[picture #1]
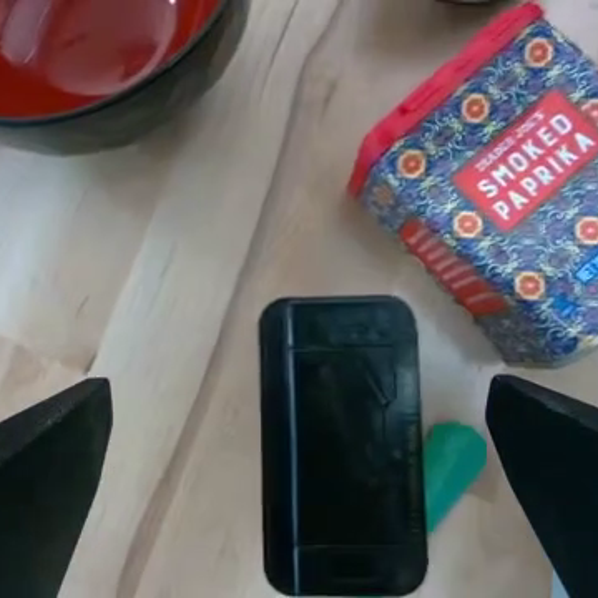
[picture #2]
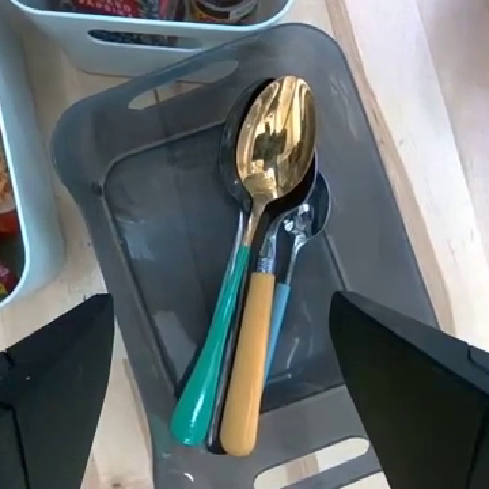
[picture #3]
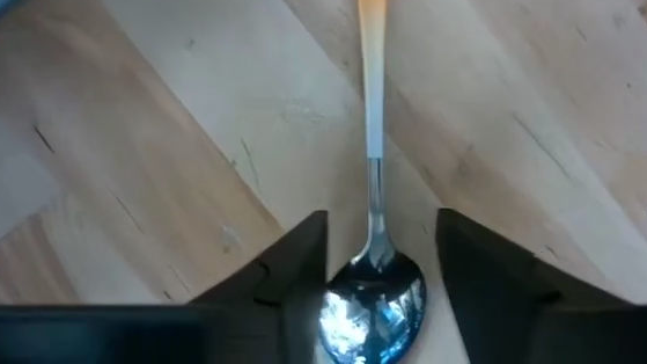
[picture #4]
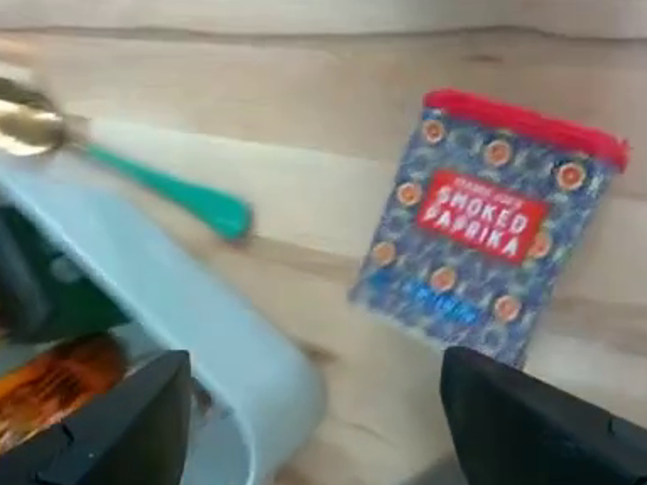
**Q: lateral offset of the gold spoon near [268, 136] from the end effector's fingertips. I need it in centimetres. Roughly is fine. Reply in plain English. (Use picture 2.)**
The TCP must translate sideways to align with the gold spoon near [268, 136], by 3cm to the right.

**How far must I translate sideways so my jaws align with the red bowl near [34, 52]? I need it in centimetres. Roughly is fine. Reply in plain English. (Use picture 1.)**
Measured sideways from the fingers, the position of the red bowl near [34, 52] is 8cm to the left.

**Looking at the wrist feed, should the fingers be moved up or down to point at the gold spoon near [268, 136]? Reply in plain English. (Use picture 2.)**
For pointing at the gold spoon near [268, 136], the required shift in the wrist image is up.

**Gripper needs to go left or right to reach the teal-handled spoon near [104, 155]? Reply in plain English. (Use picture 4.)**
To bring the tool in line with the teal-handled spoon near [104, 155], nudge it left.

